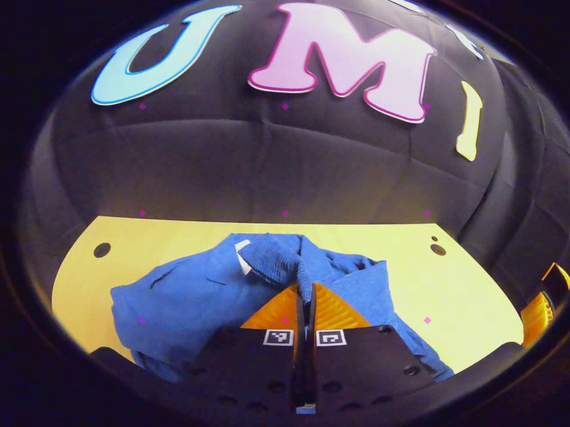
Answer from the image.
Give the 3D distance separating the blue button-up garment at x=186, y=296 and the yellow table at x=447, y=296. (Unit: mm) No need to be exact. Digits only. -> 506
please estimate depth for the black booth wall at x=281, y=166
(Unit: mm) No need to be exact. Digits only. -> 363
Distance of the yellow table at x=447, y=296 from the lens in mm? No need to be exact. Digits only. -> 254
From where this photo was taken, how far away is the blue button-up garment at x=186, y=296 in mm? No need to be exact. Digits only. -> 246
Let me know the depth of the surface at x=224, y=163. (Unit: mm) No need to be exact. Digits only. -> 348
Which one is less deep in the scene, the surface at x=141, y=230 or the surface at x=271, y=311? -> surface at x=271, y=311
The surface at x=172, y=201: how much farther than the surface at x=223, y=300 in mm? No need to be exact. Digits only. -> 136
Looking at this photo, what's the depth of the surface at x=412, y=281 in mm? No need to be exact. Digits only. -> 303
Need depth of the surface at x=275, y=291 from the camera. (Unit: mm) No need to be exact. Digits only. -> 269
